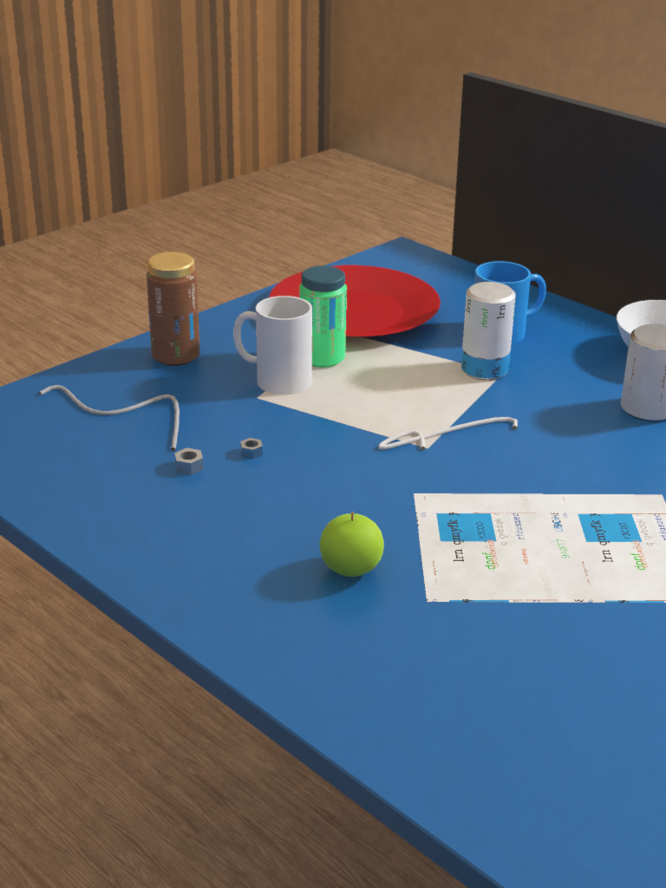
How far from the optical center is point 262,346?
5.753 feet

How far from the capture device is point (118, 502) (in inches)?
60.83

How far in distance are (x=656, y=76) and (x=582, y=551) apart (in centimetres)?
312.1

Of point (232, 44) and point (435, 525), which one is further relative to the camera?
point (232, 44)

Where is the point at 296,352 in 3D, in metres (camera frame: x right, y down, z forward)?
(-0.049, -0.121, 1.748)

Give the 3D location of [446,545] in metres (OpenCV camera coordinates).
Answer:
(0.127, 0.114, 1.478)

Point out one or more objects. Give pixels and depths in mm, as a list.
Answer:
- mug [280, 343]: 1737 mm
- jar [326, 313]: 1797 mm

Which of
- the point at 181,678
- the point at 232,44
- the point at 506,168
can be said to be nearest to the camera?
the point at 506,168

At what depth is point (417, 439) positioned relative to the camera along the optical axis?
5.486 feet

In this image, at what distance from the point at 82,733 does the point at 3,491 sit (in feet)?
3.332

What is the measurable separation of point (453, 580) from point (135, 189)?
361.3 cm

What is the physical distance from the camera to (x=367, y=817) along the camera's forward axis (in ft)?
7.497

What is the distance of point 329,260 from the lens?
14.429 ft

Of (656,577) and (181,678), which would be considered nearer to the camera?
(656,577)

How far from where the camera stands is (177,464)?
1597 mm

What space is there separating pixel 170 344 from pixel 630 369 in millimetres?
621

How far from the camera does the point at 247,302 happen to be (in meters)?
2.031

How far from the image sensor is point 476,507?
154.6cm
